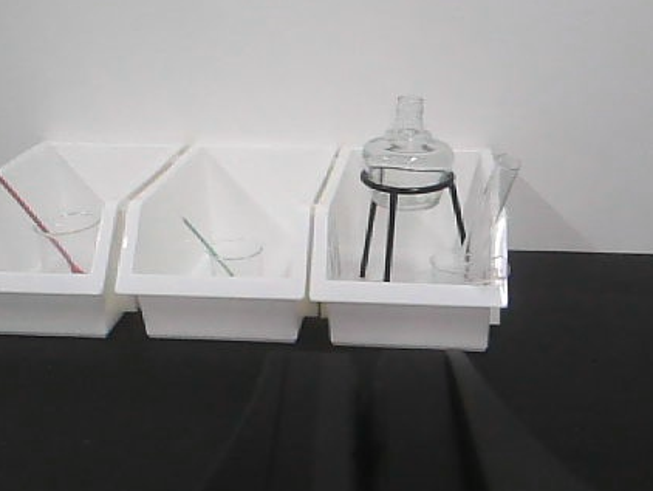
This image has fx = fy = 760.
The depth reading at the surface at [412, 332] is 619 mm.
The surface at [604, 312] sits 678 mm from the camera.
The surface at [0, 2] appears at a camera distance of 774 mm.
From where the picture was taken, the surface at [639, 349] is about 619 mm away.
